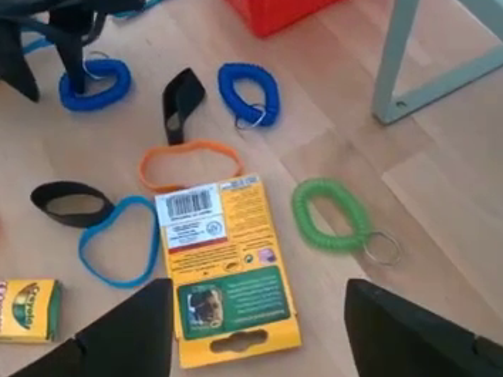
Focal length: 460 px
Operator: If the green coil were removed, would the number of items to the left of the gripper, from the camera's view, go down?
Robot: no
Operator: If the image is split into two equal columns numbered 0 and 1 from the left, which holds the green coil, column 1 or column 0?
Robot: column 1
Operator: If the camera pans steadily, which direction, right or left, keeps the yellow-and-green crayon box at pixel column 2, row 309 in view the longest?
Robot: left
